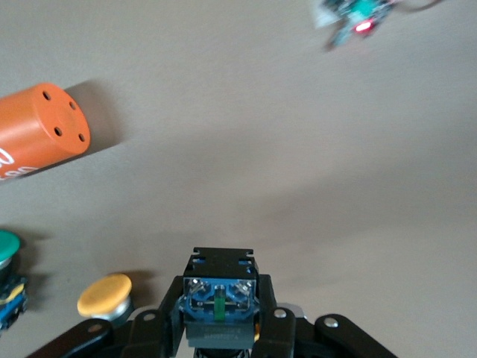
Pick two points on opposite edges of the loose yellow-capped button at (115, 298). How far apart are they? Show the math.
Actual span ≈ 3.5 cm
Edges: (86, 290), (131, 303)
Span in the image = sqrt((131 - 86)^2 + (303 - 290)^2) = 47 px
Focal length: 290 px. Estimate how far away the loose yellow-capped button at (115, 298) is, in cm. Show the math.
Distance from the camera = focal length * actual span / span in the image = 290 * 3.5 / 47 = 21.6 cm
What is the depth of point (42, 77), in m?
0.191
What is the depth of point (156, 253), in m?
0.229
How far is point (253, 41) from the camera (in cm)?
18.1
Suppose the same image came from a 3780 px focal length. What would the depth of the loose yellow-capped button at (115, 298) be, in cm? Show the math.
Distance from the camera = focal length * actual span / span in the image = 3780 * 3.5 / 47 = 281.5 cm
